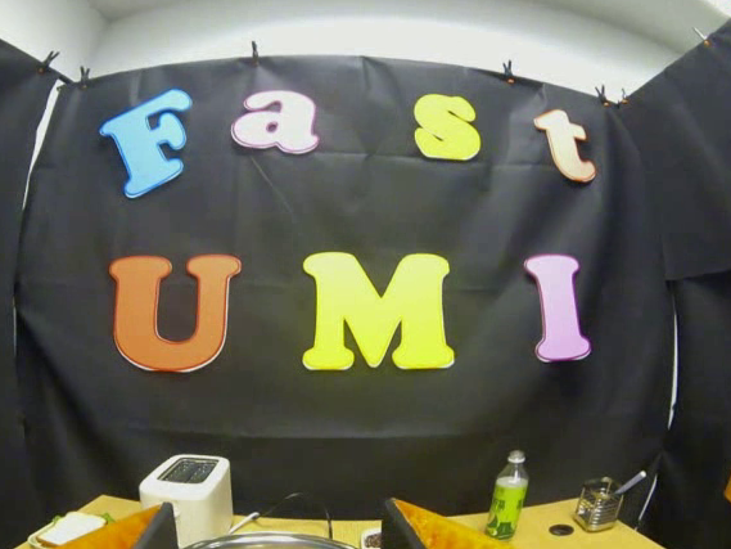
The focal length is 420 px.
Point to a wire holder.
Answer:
(599, 503)

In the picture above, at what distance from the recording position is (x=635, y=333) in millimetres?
871

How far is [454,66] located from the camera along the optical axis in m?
1.098

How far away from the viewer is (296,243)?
2.938 feet

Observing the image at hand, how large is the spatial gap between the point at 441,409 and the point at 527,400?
0.706ft

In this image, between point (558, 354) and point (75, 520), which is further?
point (558, 354)

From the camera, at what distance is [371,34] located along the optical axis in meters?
1.143

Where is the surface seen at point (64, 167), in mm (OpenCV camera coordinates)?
(-758, -360, 839)

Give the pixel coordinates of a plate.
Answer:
(41, 540)

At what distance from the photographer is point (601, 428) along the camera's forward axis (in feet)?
2.643

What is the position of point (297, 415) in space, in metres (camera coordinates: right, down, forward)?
(-0.134, 0.327, 0.786)

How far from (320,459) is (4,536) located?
762 millimetres

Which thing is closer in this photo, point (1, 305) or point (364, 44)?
point (1, 305)

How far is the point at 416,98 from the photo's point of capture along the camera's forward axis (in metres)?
1.045

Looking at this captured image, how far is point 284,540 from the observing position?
1.171 ft

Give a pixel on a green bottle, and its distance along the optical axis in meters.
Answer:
(506, 496), 0.540 meters

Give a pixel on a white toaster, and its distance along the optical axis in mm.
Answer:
(188, 496), 447 mm

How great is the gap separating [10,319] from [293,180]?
0.758 metres

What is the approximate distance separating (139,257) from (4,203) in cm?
39.9

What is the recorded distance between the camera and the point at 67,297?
0.749 m
